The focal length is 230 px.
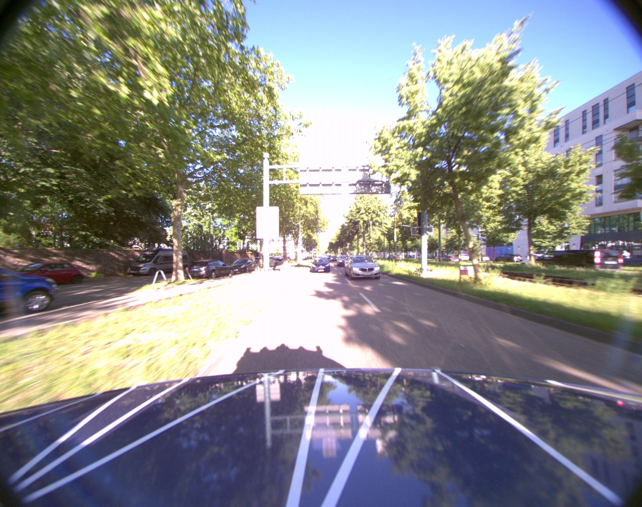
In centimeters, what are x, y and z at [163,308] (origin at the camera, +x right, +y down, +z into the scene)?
(-461, 151, 654)

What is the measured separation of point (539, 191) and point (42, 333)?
26.6 m

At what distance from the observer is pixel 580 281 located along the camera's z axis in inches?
466

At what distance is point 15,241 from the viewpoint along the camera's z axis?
1852 cm

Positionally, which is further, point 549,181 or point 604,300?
point 549,181

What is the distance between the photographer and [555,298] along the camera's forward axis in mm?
6870

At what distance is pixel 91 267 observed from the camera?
18599 mm

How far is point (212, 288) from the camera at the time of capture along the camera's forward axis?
10501mm

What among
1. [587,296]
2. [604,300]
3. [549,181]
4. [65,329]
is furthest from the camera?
[549,181]

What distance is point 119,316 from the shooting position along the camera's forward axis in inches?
210

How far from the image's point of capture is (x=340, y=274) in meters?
18.2

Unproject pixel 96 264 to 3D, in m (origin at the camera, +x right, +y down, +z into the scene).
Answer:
(-19.05, 0.69, 19.05)

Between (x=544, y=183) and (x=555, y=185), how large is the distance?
1719 mm

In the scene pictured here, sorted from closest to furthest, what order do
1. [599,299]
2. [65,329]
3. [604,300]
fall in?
[65,329], [599,299], [604,300]

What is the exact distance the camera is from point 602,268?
15.4m

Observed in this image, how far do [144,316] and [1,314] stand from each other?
171 inches

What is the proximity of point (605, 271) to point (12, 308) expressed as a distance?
89.5 ft

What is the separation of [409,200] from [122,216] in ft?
91.1

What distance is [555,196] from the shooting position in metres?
16.1

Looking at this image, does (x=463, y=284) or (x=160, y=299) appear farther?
(x=463, y=284)

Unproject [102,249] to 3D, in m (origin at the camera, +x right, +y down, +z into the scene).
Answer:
(-20.29, -0.61, 20.82)

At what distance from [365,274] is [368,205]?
1429 cm
